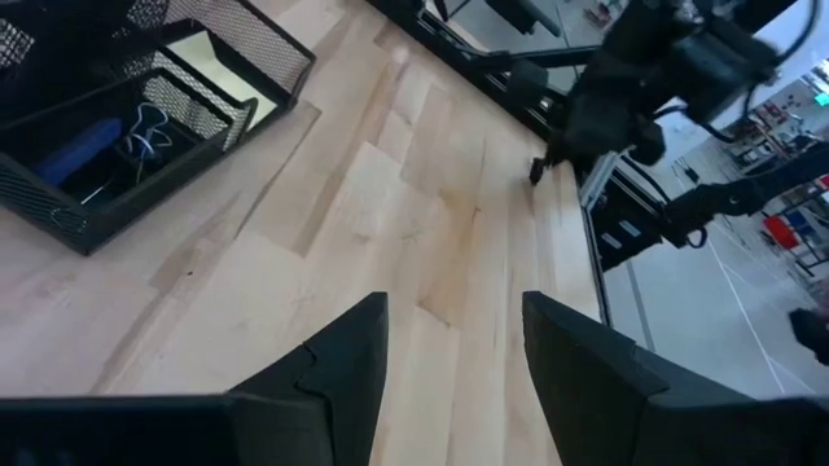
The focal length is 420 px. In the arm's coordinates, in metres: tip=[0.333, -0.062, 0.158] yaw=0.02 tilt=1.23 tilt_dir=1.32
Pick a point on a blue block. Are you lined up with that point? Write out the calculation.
Blue block: pixel (82, 149)
Where the gripper would land if lowered straight down: (245, 463)
Error right in the image ~ -0.133 m
Error up in the image ~ 0.125 m
Image right, in the arm's axes = (cos(yaw), sin(yaw)) = (cos(0.02), sin(0.02)) = (1.000, 0.020)
Image up, in the arm's axes = (-sin(yaw), cos(yaw)) = (-0.020, 1.000)
Move = error right * image right + error up * image up = -0.133 * (1.000, 0.020) + 0.125 * (-0.020, 1.000) = (-0.136, 0.122) m
New position = tip + move = (0.333, -0.062) + (-0.136, 0.122) = (0.197, 0.060) m
Distance to move = sqrt((-0.136)**2 + 0.122**2) = 0.183 m
Lined up (within 0.02 m)? 0.183 >= 0.02, so no
